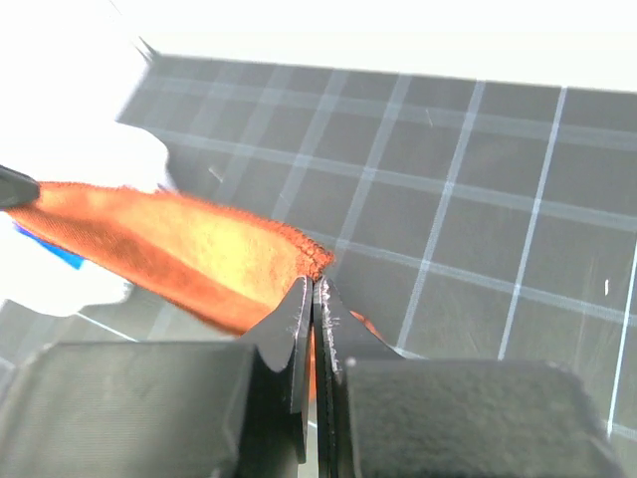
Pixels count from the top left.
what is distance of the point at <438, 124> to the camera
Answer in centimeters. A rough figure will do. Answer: ~53 centimeters
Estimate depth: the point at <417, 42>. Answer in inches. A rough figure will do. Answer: ~23 inches
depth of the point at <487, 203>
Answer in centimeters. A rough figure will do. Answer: ~47 centimeters
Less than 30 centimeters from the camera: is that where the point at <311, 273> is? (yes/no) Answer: Yes
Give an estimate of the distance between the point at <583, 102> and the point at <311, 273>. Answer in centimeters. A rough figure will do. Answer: ~50 centimeters
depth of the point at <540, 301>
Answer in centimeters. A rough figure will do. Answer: ~42 centimeters
